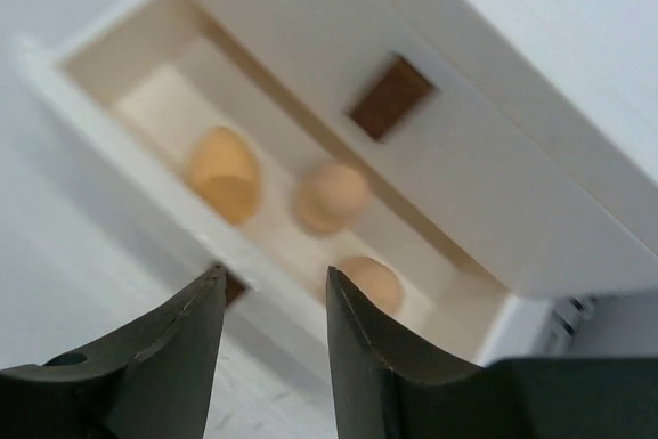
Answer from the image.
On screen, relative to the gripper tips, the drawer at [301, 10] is higher.
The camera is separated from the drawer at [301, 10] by 18.0 centimetres.
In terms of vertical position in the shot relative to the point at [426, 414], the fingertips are further up.
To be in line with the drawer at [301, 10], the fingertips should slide 0.9 centimetres right.
